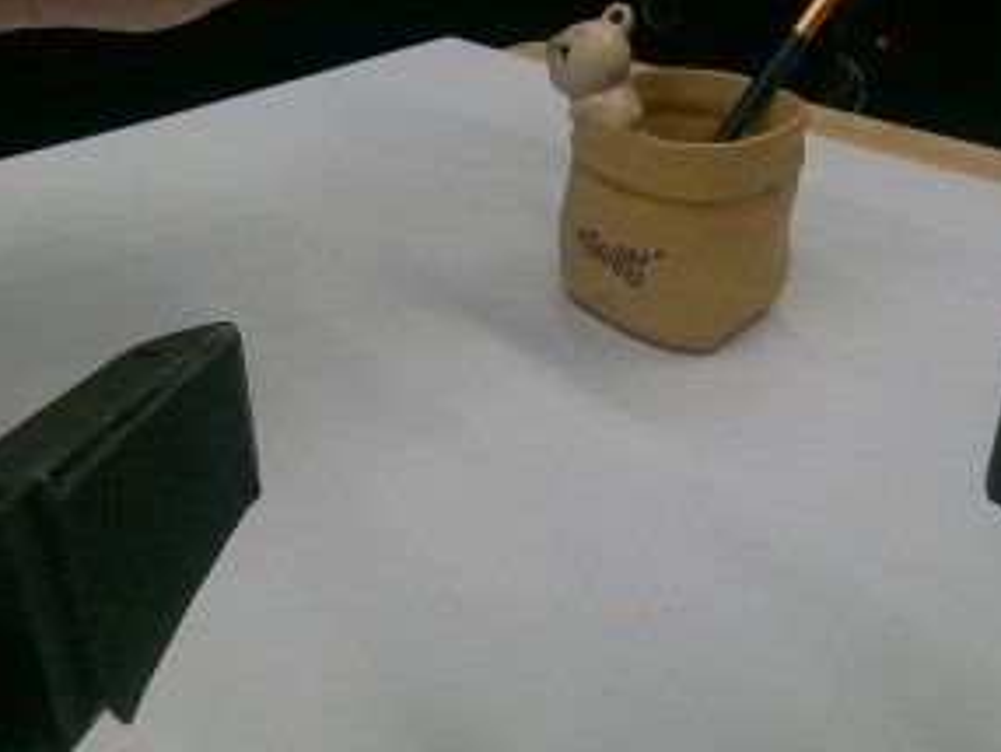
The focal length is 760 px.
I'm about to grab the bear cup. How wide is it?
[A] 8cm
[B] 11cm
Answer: A
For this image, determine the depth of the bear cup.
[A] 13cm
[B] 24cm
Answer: B
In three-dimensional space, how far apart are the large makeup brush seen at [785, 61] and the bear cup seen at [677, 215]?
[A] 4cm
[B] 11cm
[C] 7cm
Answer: C
